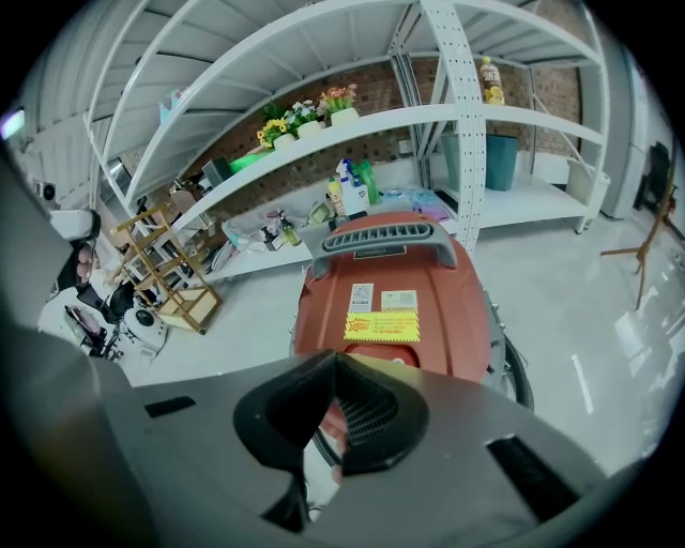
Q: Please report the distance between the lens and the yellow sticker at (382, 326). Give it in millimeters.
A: The z-distance from the camera to the yellow sticker at (382, 326) is 130 millimetres.
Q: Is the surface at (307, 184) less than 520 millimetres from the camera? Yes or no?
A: no
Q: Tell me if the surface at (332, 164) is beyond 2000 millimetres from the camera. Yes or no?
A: no
